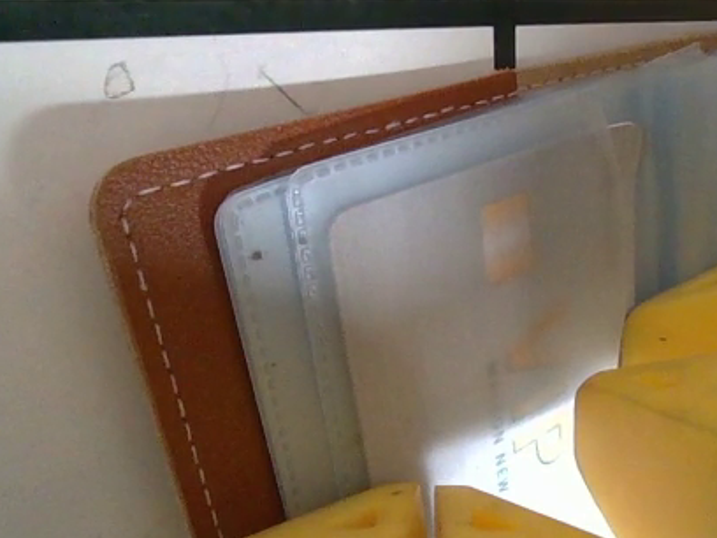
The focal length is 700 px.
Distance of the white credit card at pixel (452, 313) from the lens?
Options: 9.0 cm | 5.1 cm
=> 9.0 cm
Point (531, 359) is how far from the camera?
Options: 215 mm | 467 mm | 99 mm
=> 99 mm
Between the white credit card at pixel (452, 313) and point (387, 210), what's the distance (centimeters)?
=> 1.8 cm
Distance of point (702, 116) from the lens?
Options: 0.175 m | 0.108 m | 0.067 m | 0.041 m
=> 0.108 m
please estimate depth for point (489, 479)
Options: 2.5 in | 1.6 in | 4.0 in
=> 4.0 in
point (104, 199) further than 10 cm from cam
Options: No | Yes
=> No
